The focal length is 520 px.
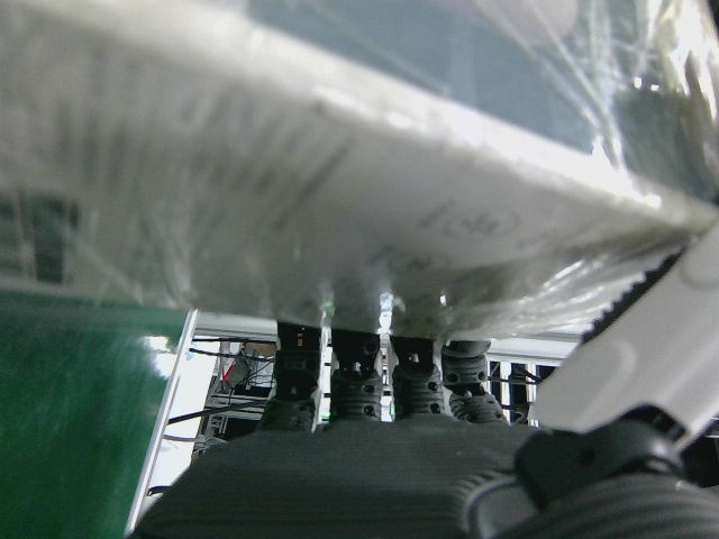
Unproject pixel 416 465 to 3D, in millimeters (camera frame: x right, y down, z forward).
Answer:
(10, 34, 93)

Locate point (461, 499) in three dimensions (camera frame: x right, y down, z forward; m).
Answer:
(0.016, 0.036, 0.084)

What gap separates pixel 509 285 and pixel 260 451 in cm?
6.1

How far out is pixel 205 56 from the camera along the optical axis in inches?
2.39

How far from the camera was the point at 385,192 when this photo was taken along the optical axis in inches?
3.10

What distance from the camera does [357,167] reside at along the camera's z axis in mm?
74

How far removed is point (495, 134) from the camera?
7.5cm

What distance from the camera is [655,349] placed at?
8.2cm

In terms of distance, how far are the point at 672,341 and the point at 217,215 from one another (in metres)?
0.075

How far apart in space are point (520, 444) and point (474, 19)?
75 mm

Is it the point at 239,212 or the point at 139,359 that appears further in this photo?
the point at 139,359

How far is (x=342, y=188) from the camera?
0.078 m

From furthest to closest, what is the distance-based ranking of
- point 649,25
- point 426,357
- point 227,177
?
point 426,357 > point 649,25 > point 227,177

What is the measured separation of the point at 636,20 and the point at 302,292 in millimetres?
88

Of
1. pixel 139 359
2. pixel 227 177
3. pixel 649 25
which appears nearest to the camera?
pixel 227 177

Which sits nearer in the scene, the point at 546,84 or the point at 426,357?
the point at 546,84

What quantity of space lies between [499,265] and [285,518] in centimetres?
5.9

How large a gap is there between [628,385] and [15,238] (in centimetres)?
10.4

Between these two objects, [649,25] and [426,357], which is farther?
[426,357]

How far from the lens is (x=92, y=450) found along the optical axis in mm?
202

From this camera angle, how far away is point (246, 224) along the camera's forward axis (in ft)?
0.284

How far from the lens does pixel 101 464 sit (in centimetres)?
21.0

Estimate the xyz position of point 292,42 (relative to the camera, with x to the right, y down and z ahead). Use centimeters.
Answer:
(-0.8, -2.9, 6.5)
